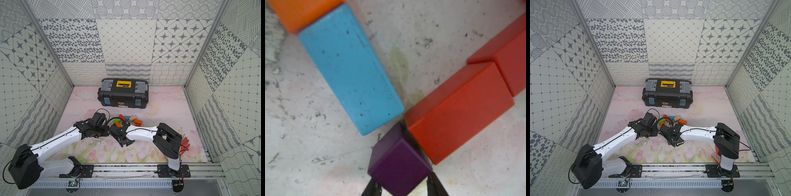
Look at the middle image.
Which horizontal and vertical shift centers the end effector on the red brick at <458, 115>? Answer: Shift it 3.2 centimeters right and 4.7 centimeters up.
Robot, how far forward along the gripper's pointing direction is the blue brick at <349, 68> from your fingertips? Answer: Approx. 0.6 centimeters.
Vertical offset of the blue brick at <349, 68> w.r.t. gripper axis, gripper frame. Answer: About 7.2 centimeters up.
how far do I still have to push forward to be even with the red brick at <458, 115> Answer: Looks like 0.5 centimeters.
